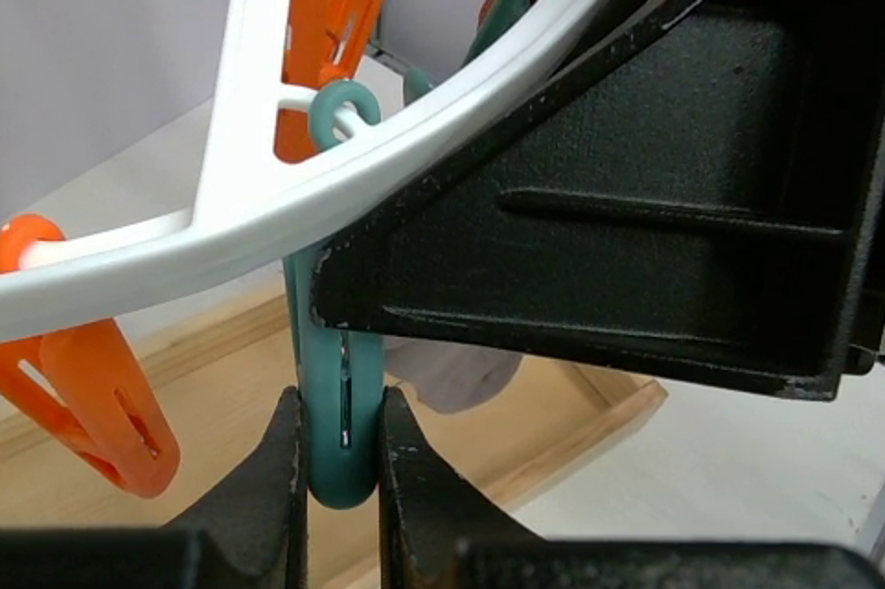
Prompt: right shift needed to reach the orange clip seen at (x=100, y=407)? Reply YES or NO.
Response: NO

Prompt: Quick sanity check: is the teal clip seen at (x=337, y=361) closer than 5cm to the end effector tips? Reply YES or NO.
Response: YES

